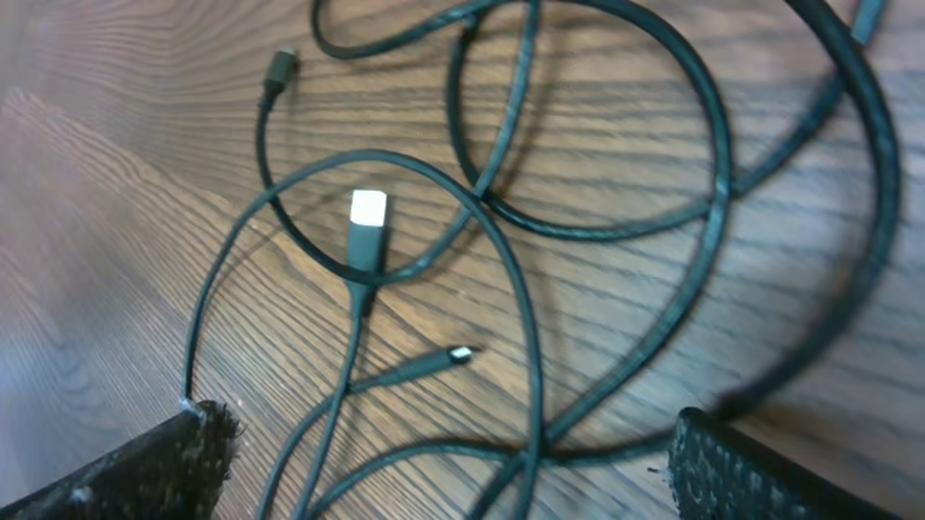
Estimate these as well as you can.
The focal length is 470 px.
Distance from the end of the fingers to the black USB plug at (367,239), please. Use meters. -> 0.10 metres.
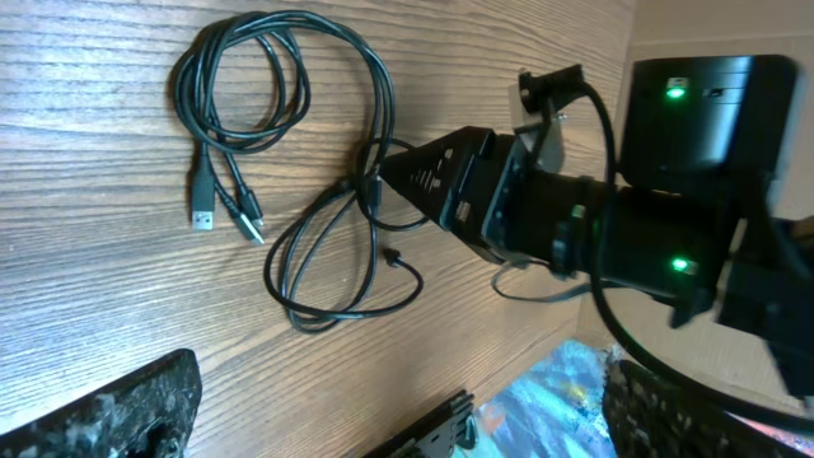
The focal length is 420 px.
Distance from the end of the fingers to the small plug at (247,199), please. Use meters. -> 0.23 metres.
